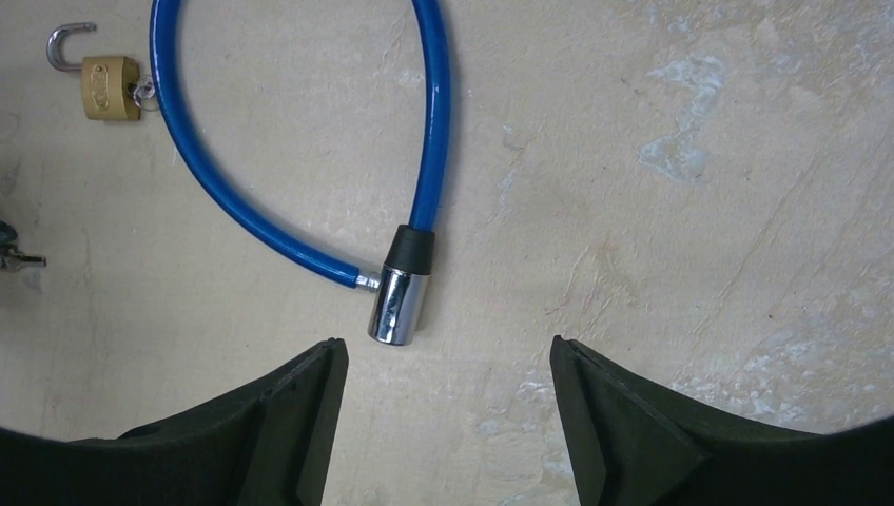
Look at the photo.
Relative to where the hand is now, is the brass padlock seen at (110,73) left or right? left
